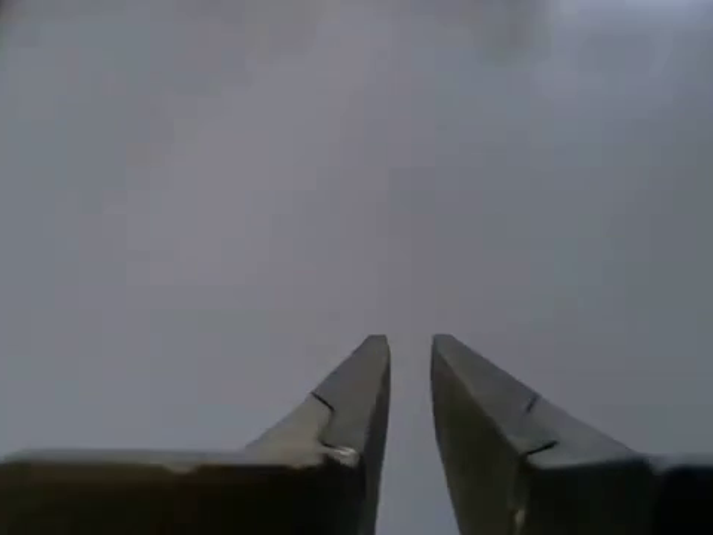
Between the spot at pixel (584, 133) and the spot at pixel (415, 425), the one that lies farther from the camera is the spot at pixel (584, 133).
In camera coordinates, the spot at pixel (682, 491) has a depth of 3.4 cm.
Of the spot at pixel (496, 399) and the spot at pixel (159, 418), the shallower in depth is the spot at pixel (496, 399).
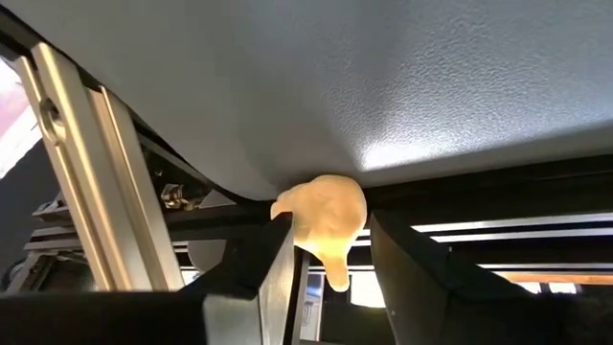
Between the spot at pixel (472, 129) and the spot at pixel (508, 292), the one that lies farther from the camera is the spot at pixel (472, 129).
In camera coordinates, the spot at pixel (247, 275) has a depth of 6.2 cm.
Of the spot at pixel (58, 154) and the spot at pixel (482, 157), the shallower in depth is the spot at pixel (58, 154).
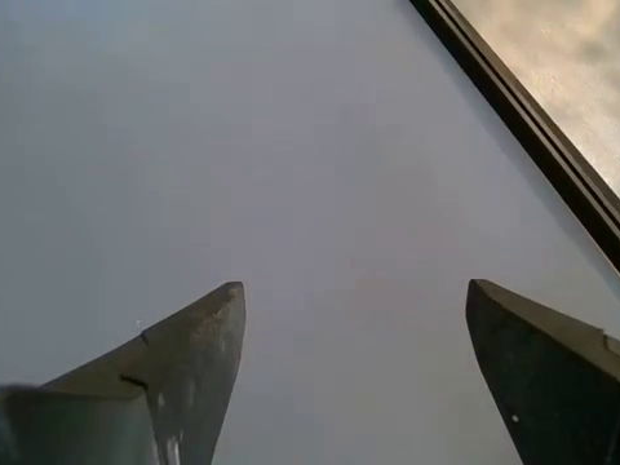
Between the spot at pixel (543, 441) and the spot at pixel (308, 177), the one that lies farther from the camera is the spot at pixel (308, 177).
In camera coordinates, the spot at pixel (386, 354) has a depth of 29.2 cm.
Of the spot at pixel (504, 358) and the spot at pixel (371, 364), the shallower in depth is the spot at pixel (504, 358).
